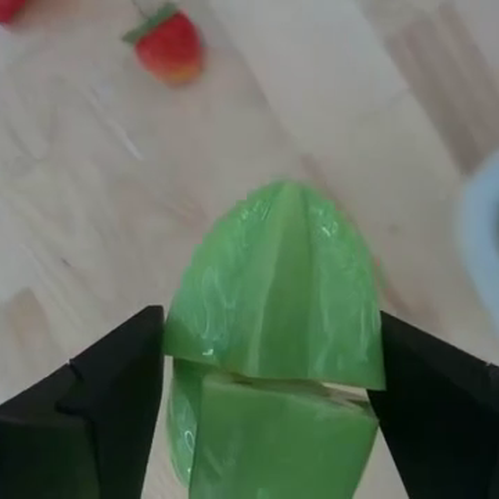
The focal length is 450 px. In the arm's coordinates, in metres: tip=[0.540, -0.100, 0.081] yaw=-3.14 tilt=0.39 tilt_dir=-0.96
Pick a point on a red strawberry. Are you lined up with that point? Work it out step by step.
Red strawberry: at (167, 43)
Where the gripper would land: (269, 332)
Offset right in the image ≈ -0.049 m
Offset up in the image ≈ 0.098 m
Image right, in the arm's axes = (cos(yaw), sin(yaw)) = (cos(-3.14), sin(-3.14)) = (-1.000, -0.002)
Image up, in the arm's axes = (-sin(yaw), cos(yaw)) = (0.002, -1.000)
Move = offset right · image right + offset up · image up = -0.049 · (-1.000, -0.002) + 0.098 · (0.002, -1.000) = (0.049, -0.098) m
Goal = tip + move = (0.540, -0.100) + (0.049, -0.098) = (0.589, -0.198) m
Distance to move = √(0.049² + (-0.098)²) = 0.110 m
Lined up (within 0.02 m)? 0.110 ≥ 0.02, so no
